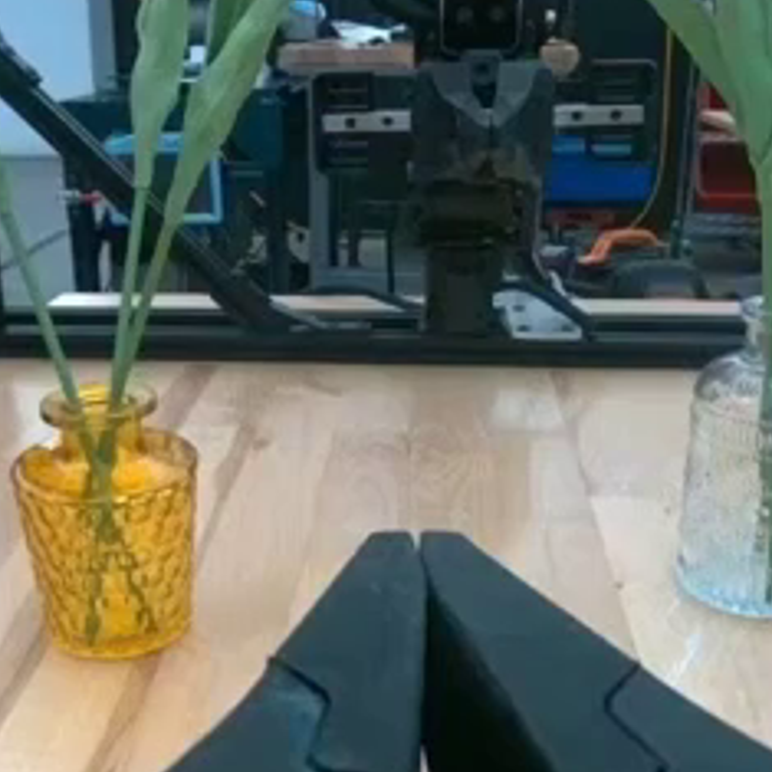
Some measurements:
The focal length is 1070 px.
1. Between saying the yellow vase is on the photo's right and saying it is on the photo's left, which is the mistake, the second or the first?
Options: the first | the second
the first
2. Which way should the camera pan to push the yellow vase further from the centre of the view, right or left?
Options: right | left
right
